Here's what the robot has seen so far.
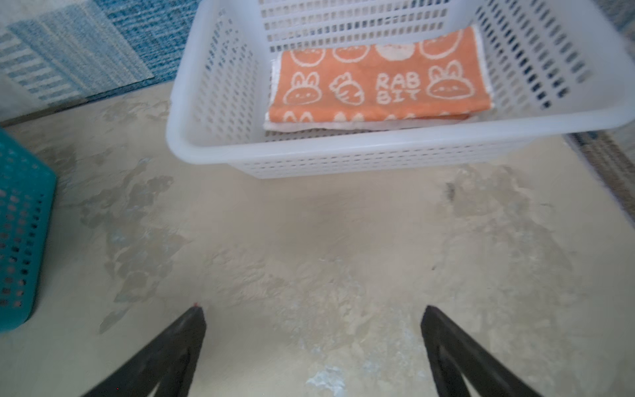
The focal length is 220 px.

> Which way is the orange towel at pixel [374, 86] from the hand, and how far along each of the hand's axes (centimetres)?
right: 8.2 cm, up: 7.5 cm, forward: 25.3 cm
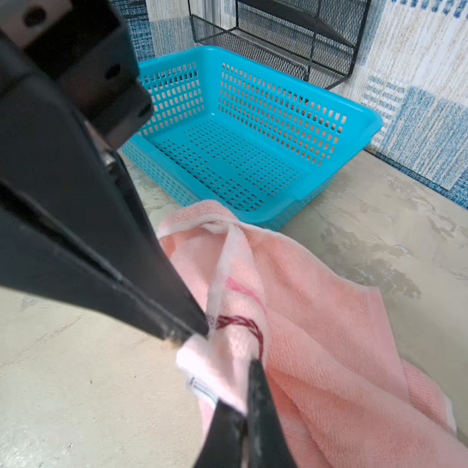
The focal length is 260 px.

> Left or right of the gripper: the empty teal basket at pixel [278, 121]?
right
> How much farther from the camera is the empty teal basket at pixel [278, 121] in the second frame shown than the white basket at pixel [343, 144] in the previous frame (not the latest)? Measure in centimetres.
27.4 cm
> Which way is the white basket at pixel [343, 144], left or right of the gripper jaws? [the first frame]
right
